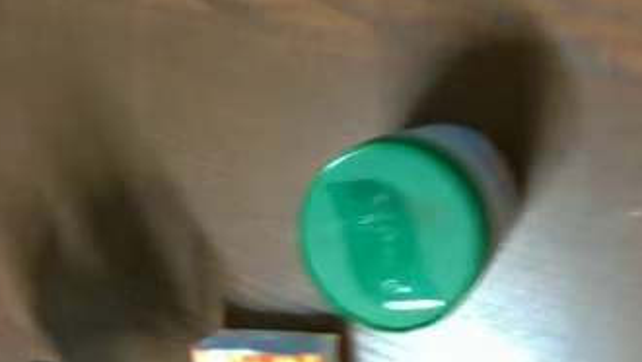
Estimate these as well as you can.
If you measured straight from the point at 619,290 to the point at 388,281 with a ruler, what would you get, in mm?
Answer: About 115 millimetres.
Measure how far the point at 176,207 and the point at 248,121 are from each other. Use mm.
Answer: About 67 millimetres.
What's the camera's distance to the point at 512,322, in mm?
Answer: About 282 millimetres.
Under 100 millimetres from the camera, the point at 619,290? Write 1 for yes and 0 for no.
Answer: 0
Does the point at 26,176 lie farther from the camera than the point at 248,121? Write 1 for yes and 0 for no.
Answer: 1
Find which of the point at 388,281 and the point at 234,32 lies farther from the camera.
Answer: The point at 234,32.
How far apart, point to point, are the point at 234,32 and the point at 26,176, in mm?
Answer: About 171 millimetres.
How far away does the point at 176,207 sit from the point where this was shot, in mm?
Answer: About 352 millimetres.
